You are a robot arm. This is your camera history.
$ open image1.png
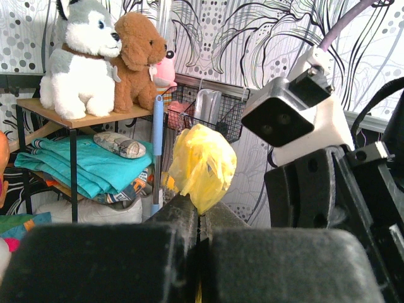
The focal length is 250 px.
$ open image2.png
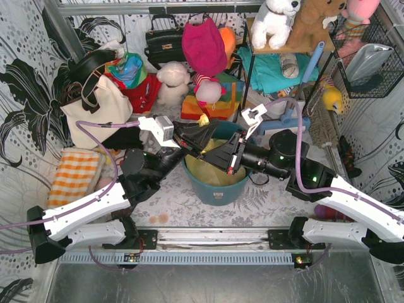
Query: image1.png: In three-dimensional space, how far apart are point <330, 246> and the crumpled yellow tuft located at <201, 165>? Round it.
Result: About 7 cm
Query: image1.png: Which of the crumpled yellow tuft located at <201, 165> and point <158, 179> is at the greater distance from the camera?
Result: Point <158, 179>
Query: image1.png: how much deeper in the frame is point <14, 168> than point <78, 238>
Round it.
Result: About 57 cm
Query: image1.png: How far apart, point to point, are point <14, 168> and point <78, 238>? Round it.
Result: About 72 cm
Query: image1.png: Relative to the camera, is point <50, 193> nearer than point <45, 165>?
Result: No
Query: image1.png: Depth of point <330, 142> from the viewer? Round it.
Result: About 14 cm
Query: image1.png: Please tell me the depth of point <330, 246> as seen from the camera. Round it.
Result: About 3 cm
